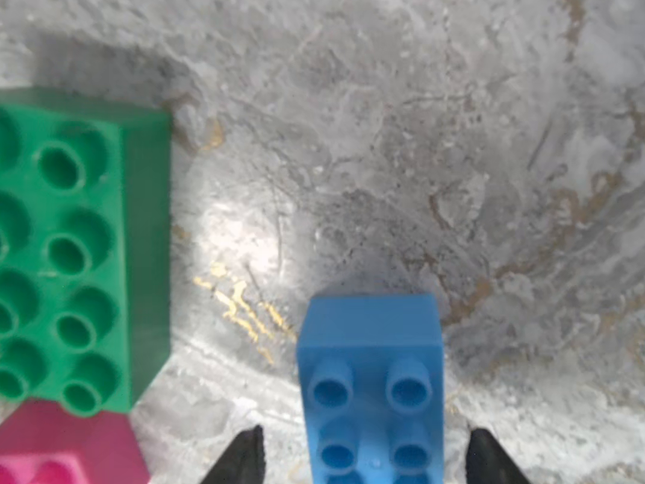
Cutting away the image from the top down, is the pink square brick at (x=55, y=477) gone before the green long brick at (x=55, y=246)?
No

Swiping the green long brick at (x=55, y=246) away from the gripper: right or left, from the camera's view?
Left

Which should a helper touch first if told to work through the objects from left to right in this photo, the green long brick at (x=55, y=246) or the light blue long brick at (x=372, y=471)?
The green long brick

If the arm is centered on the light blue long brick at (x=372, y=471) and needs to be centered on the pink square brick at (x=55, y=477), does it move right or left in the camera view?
Left

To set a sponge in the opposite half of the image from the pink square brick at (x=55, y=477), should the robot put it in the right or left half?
Right

